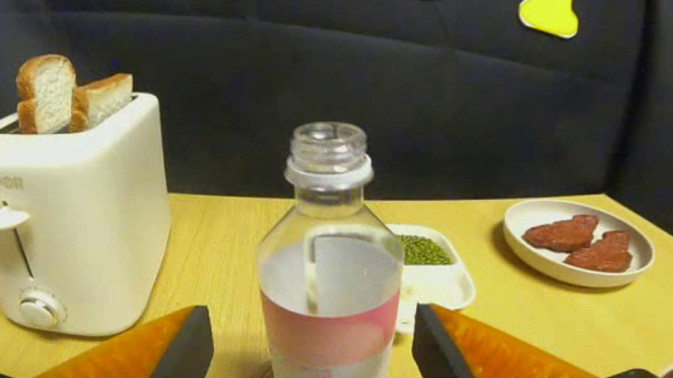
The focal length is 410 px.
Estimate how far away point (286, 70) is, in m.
0.567
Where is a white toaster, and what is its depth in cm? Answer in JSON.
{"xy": [65, 228], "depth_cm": 20.0}
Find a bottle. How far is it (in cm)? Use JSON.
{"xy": [329, 285], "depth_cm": 13.4}
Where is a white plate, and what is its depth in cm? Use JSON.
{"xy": [577, 244], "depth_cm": 40.0}
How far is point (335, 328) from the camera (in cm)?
13.7
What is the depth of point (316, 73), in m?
0.577
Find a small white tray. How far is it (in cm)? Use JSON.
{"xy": [444, 285], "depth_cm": 33.3}
